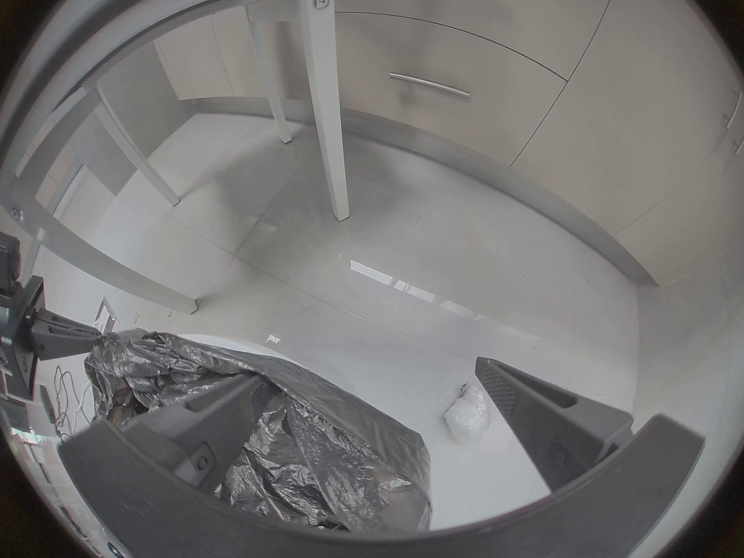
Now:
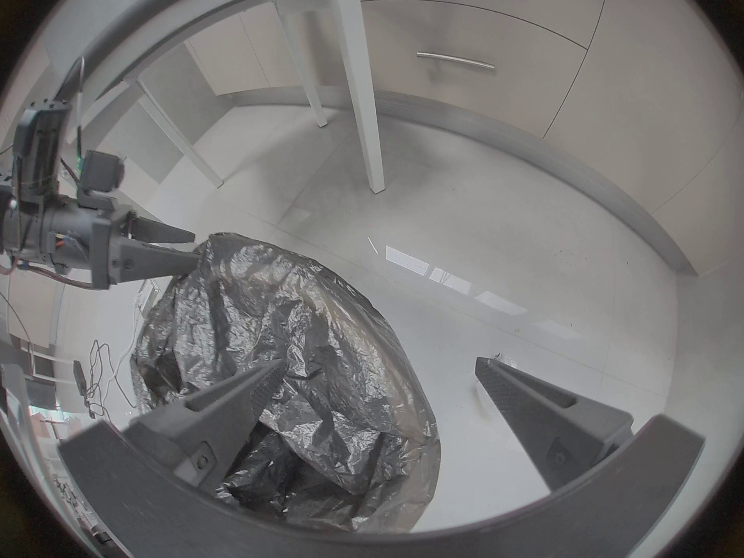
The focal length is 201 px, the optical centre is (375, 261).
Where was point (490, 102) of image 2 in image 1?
[460, 129]
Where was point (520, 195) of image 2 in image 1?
[484, 222]
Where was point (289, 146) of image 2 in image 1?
[251, 162]
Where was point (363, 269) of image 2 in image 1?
[327, 303]
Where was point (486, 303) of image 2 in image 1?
[452, 333]
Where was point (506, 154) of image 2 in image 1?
[472, 178]
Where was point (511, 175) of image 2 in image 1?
[476, 201]
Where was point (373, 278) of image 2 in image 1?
[339, 313]
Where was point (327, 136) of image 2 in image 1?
[290, 154]
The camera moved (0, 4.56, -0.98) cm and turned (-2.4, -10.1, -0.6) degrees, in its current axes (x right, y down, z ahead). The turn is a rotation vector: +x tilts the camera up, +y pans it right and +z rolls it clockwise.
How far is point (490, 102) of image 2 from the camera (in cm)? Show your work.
In image 1: (460, 129)
Lens distortion: too large to triangulate
Estimated depth ≈ 32.6 cm
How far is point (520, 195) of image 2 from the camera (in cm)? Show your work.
In image 1: (484, 222)
Lens distortion: too large to triangulate
Estimated depth ≈ 40.4 cm
